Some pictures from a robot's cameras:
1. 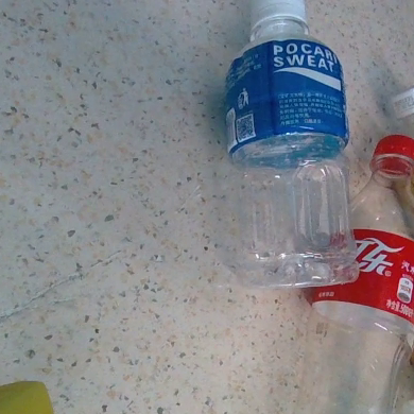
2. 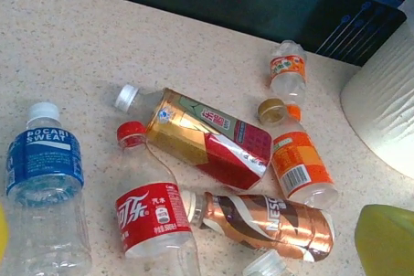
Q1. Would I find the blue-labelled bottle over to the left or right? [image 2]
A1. left

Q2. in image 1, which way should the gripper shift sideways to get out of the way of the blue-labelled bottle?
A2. left

